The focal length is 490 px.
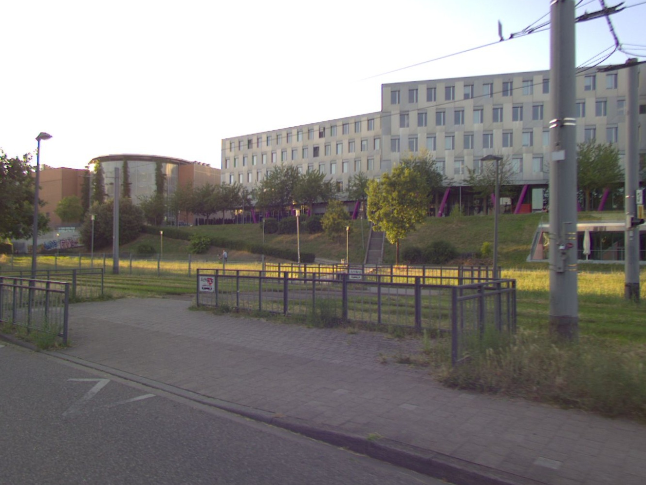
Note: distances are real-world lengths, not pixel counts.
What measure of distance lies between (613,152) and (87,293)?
69.7 meters

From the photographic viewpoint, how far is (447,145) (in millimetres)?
76349

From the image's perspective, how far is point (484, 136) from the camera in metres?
75.8

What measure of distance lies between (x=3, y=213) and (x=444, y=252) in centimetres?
4533

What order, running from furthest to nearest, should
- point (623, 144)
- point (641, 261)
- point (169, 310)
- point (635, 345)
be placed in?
1. point (623, 144)
2. point (641, 261)
3. point (169, 310)
4. point (635, 345)

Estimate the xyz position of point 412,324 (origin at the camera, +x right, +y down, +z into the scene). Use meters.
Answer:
(1.58, 1.43, 8.89)

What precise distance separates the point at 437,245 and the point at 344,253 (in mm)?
13468

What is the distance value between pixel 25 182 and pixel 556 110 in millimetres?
14005

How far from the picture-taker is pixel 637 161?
71413 mm

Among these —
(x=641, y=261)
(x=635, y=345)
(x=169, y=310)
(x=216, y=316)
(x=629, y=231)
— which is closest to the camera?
(x=635, y=345)

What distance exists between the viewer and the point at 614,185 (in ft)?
215

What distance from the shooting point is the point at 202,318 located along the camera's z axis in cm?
1034

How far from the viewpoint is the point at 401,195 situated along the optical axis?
42.1 m

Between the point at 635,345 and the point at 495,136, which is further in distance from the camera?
the point at 495,136

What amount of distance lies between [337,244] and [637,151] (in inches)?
1711

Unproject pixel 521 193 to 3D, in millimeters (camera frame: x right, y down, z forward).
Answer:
(28920, -6951, 74302)

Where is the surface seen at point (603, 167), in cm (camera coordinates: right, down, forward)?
(3317, -867, 6106)

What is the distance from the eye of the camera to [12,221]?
16.4 meters

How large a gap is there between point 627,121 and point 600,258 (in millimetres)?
33614

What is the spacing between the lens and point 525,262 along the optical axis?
5119 centimetres

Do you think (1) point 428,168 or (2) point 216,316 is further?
(1) point 428,168

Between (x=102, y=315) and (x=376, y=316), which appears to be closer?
(x=376, y=316)

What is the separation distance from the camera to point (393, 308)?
38.5 feet
